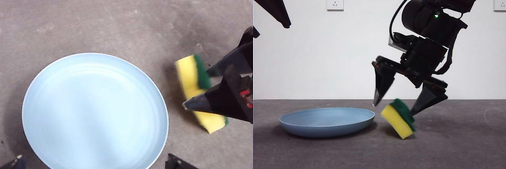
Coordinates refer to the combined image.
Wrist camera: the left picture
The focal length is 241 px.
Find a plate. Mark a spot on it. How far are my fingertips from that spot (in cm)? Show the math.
Where the fingertips would meet: at (95, 163), depth ≈ 13.3 cm
Plate: at (94, 119), depth ≈ 35.0 cm
Ahead = object depth - fingertip depth = 35.0 - 13.3 = 21.7 cm
Right of the fingertips ≈ -0.2 cm
Down from the fingertips ≈ -1.9 cm
Distance = sqrt(ahead^2 + right^2 + down^2) = sqrt(21.7^2 + (-0.2)^2 + (-1.9)^2) = 21.8 cm
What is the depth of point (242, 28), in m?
0.487
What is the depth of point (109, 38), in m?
0.431
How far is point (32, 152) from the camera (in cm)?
32.1
